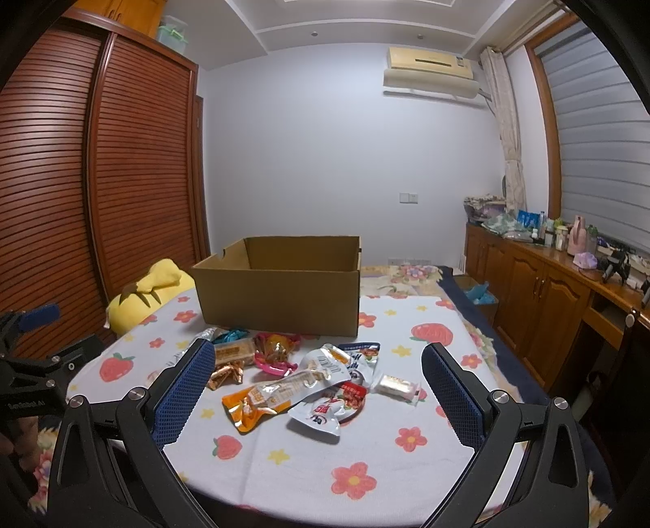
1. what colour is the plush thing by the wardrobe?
mostly yellow
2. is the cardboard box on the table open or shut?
The cardboard box is open at the top.
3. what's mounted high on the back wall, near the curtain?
It's a wall-mounted air conditioner unit.
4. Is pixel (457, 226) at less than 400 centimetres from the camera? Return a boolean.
true
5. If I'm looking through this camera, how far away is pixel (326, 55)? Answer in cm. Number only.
172.3
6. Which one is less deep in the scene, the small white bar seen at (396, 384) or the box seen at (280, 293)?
small white bar
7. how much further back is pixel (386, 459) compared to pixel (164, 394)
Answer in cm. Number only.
13.5
